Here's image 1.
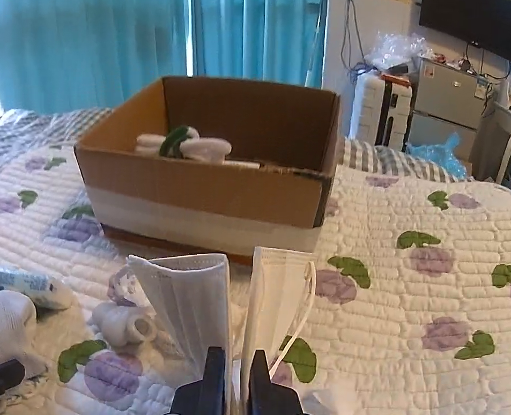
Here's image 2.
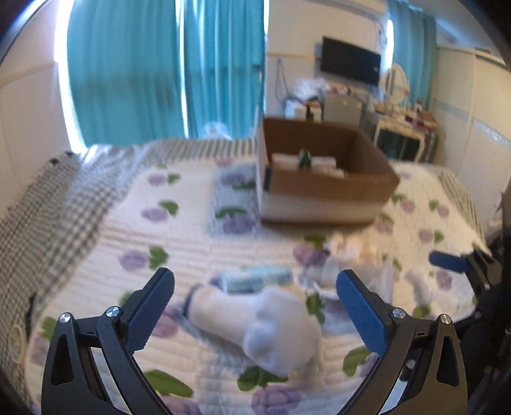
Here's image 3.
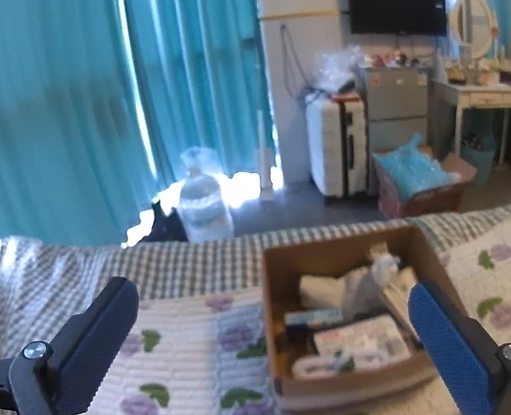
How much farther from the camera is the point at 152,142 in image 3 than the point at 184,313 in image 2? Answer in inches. 78.8 in
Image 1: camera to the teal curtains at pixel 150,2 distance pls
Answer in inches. About 61.6 in
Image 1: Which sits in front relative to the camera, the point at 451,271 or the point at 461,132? The point at 451,271
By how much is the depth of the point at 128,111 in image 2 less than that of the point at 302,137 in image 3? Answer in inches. 46.2 in
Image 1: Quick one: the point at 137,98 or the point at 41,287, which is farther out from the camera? The point at 137,98
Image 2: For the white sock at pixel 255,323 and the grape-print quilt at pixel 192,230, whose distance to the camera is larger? The grape-print quilt
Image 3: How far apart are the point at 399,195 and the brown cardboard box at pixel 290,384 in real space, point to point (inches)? About 55.5 in
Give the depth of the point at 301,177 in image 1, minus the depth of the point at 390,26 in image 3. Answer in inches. -58.9 in
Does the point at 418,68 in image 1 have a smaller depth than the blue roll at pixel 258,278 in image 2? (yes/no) No
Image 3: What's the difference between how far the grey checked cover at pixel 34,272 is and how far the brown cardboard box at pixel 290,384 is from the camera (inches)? About 11.7 in
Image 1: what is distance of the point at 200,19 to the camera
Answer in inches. About 77.3 in
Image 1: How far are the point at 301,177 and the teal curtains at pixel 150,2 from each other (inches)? About 74.2 in
